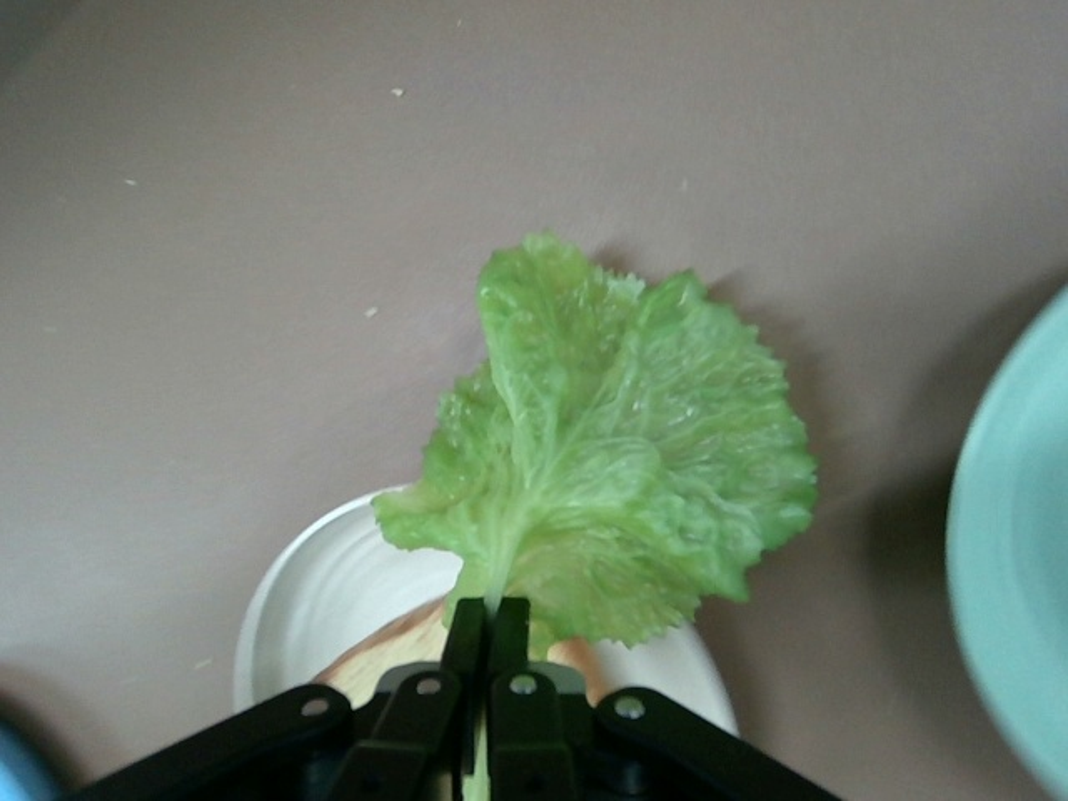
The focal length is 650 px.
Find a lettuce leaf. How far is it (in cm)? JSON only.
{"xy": [621, 463], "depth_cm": 16.8}
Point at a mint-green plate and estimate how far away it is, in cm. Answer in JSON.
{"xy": [1007, 558], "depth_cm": 18.5}
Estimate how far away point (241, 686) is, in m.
0.277
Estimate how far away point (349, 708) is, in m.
0.112
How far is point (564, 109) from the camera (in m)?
0.226
